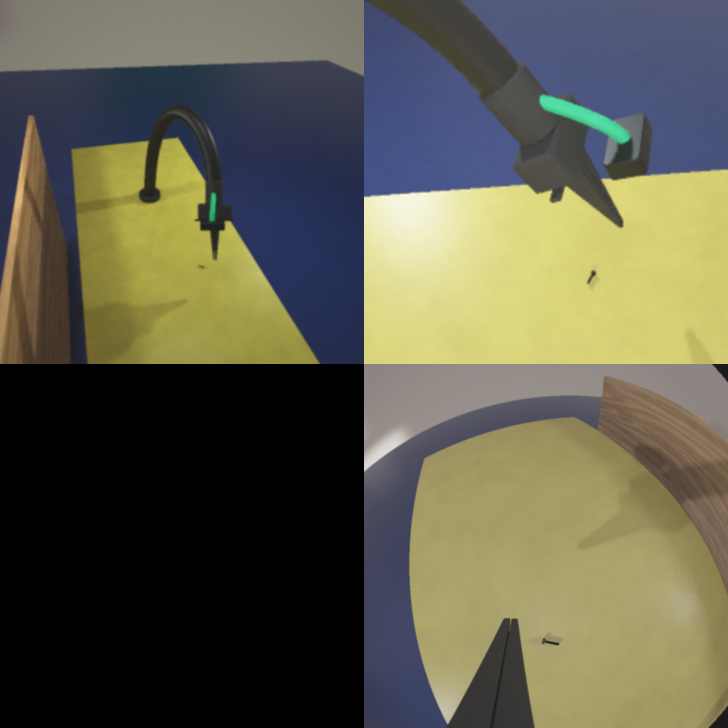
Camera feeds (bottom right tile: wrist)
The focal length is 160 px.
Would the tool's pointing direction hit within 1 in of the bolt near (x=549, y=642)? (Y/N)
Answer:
N
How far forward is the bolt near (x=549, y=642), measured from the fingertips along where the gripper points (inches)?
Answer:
1.5
